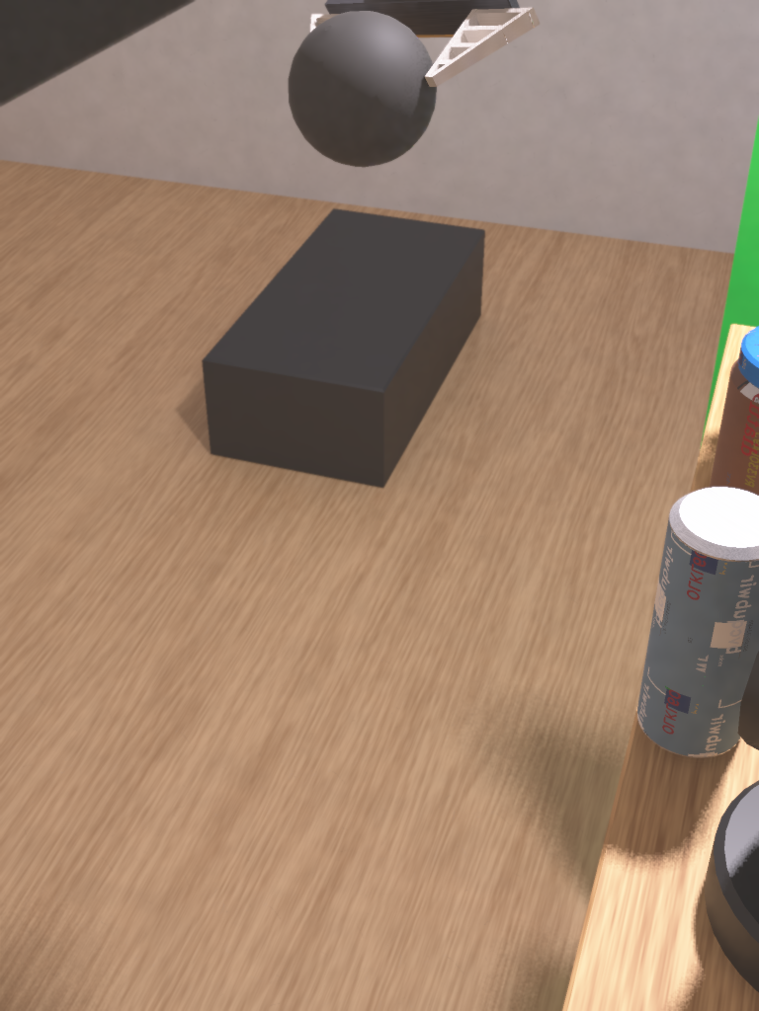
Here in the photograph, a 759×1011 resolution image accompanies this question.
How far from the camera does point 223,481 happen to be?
2.426 metres

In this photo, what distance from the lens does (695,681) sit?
62.0 centimetres

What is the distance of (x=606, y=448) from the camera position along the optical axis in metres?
2.510

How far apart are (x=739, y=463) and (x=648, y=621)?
1.420 m

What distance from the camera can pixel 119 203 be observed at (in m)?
3.415

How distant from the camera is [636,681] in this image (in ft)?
6.580

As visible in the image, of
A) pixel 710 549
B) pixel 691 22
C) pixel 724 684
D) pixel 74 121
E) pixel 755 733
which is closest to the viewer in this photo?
pixel 755 733

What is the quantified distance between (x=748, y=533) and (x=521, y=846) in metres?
1.255

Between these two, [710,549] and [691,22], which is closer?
[710,549]

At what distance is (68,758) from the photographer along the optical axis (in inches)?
74.08

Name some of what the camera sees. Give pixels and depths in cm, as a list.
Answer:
- ball [361,89]: 62.0 cm

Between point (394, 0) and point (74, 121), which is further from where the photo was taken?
point (74, 121)

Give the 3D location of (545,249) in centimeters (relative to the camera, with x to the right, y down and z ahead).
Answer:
(40.3, -62.4, 319.9)

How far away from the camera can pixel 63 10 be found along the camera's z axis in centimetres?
14.7

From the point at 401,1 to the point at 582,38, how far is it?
8.199ft

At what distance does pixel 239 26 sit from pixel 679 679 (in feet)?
9.596

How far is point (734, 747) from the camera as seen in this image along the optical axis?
660 millimetres

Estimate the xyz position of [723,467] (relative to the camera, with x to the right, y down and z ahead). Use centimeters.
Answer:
(19.5, -2.2, 74.5)
